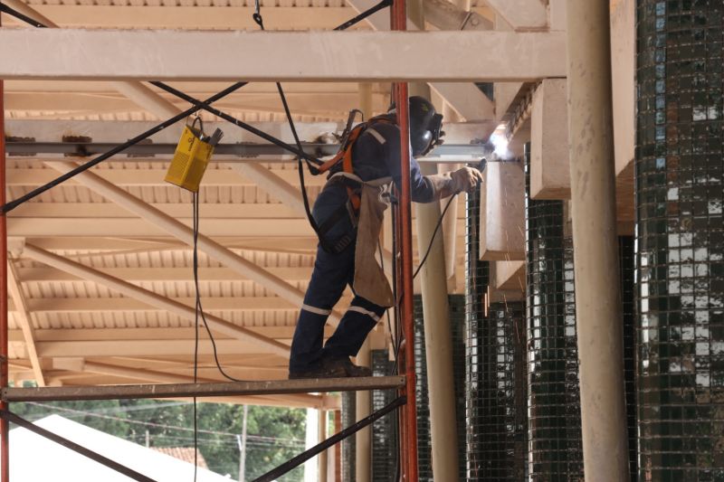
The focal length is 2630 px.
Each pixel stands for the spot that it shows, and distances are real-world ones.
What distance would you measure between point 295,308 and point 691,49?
41639mm

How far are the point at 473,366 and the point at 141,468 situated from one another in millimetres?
10676

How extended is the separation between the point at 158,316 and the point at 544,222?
3664cm

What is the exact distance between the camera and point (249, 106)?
37.3 metres

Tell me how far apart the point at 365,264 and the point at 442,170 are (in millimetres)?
10970

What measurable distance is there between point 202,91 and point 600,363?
83.2 ft

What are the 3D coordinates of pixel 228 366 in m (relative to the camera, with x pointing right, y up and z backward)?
(-2.90, -2.73, -57.04)

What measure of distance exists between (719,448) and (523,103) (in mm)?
7381

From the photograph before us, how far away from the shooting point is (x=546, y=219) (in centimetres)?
1739

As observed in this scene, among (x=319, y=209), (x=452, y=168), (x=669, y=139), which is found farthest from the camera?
(x=452, y=168)

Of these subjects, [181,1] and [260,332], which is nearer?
[181,1]

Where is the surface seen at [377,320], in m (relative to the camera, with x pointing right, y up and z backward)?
(0.09, -0.48, -15.75)

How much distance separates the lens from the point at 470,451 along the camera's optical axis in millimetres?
22582

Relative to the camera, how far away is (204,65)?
49.0ft

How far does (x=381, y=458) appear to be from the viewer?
39484mm

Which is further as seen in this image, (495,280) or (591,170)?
(495,280)

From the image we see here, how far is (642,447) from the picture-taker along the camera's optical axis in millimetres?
11405

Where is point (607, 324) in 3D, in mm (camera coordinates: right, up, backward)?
(1206, -409, -12893)

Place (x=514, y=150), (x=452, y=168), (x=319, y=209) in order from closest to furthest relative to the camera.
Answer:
(x=319, y=209) < (x=514, y=150) < (x=452, y=168)

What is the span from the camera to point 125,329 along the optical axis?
176 ft

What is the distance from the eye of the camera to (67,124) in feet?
69.8

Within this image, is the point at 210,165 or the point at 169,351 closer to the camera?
the point at 210,165

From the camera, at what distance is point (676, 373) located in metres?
11.1
